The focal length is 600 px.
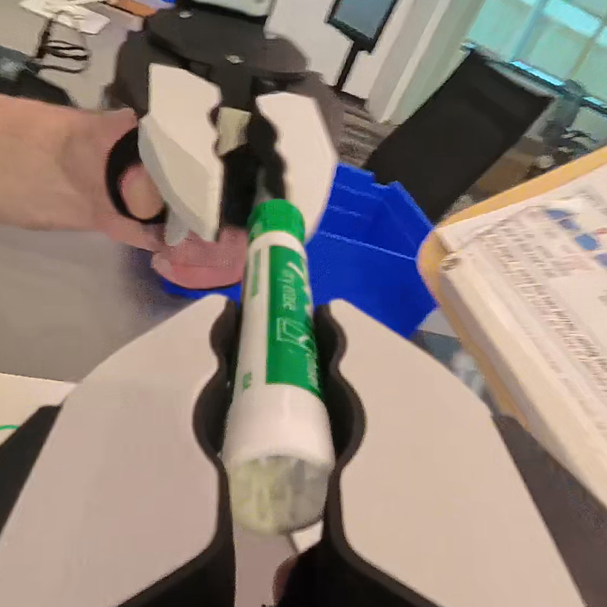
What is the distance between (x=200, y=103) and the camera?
230mm

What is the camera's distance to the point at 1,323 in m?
0.42

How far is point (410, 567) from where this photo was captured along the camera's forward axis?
6.9 centimetres

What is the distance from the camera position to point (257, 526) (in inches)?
3.52

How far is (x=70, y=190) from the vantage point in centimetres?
35.0

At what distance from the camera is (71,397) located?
0.307ft

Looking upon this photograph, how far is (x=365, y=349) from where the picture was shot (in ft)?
0.36

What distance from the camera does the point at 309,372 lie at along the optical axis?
0.341ft

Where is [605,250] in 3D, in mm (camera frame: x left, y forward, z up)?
(-168, 349, 28)

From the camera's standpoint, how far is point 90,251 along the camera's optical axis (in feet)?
1.78
